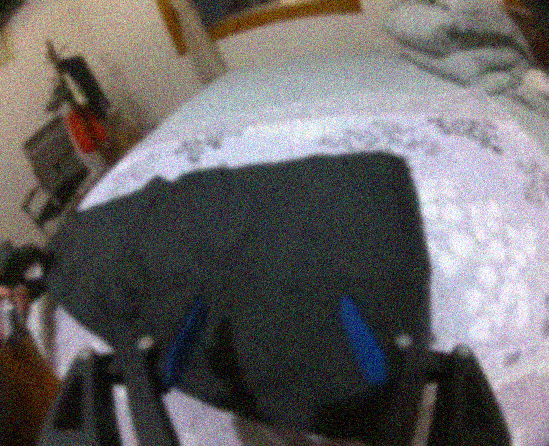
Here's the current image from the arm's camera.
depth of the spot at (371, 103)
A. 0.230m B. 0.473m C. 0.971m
B. 0.473m
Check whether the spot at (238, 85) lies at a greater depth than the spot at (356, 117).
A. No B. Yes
B. Yes
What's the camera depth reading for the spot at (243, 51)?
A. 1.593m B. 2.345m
A. 1.593m
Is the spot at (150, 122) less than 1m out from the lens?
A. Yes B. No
B. No
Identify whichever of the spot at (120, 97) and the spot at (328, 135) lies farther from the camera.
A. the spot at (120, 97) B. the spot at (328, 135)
A. the spot at (120, 97)
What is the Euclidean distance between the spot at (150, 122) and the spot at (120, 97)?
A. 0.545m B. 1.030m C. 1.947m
A. 0.545m
